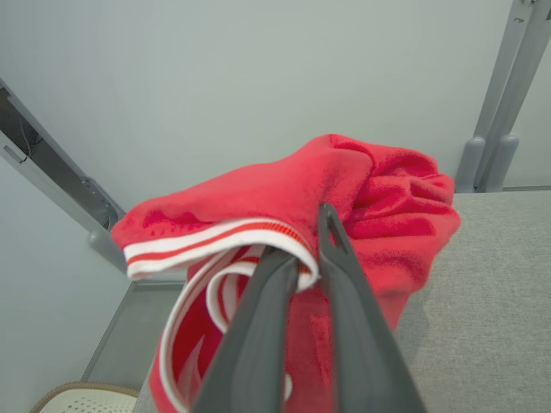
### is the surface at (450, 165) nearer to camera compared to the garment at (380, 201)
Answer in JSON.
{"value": false}

